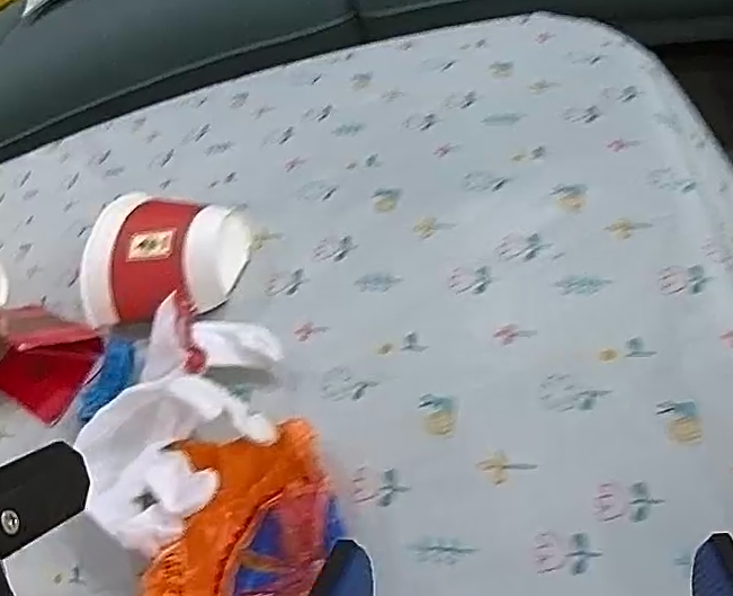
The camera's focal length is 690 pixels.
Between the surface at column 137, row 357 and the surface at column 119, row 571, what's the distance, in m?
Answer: 0.119 meters
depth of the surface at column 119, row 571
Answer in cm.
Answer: 28.2 centimeters
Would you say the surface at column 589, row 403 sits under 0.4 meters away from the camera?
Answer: Yes
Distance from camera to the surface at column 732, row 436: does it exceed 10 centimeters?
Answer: Yes
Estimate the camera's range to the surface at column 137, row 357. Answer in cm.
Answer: 36.3 centimeters
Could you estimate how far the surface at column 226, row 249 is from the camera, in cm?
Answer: 35.9 centimeters
